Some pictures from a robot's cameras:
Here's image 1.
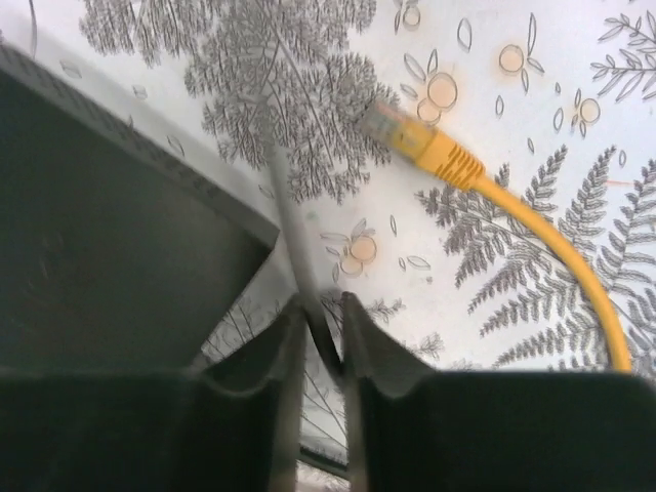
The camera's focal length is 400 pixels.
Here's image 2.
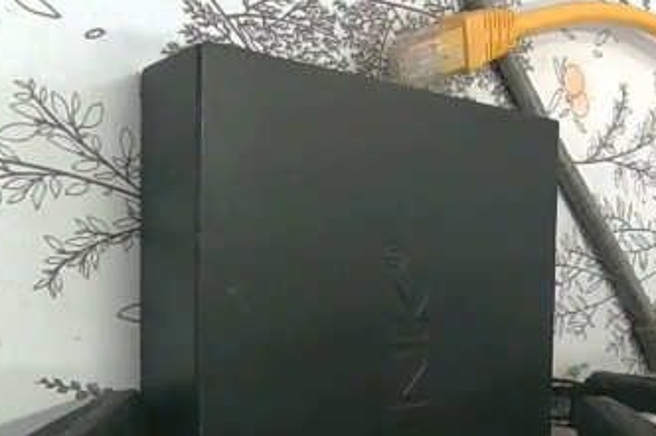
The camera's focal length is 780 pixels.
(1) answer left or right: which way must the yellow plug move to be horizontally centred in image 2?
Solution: Left.
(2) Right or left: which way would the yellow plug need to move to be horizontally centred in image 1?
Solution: Left.
